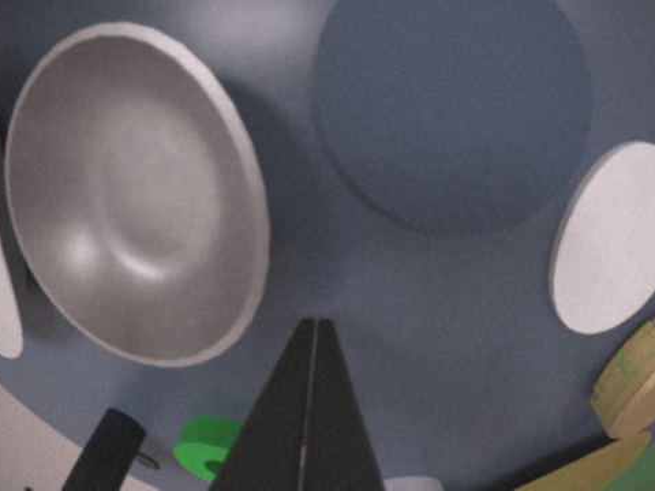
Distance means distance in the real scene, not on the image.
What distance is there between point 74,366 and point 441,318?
22.3 centimetres

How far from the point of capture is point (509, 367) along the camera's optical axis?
116 millimetres

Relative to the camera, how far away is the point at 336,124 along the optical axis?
0.078 meters

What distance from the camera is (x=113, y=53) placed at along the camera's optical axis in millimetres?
55

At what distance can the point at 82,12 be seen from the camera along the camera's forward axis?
0.066 metres

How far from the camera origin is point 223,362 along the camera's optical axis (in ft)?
0.409

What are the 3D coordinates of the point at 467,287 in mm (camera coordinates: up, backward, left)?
(-15, -100, -49)

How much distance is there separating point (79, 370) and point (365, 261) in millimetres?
201

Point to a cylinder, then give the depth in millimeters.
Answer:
[107, 454], 130 millimeters

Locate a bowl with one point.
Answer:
[138,195]

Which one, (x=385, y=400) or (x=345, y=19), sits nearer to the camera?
(x=345, y=19)

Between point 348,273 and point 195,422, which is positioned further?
point 195,422

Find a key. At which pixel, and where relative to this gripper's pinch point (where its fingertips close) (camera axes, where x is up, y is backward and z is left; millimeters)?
[146, 461], offset (-164, -93, 158)

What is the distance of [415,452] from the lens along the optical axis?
0.149 meters

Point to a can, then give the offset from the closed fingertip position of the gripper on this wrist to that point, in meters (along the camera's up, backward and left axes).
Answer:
(647, 373), offset (-0.038, 0.017, -0.159)

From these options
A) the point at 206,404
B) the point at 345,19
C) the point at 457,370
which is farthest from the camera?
the point at 206,404

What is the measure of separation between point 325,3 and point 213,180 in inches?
2.40

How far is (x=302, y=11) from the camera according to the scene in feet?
0.225

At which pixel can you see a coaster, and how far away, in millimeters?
(616,237), 83 millimeters

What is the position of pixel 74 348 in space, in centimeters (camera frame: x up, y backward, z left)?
(-6.3, -13.9, 15.7)

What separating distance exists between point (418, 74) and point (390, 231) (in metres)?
0.047

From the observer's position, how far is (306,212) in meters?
0.093
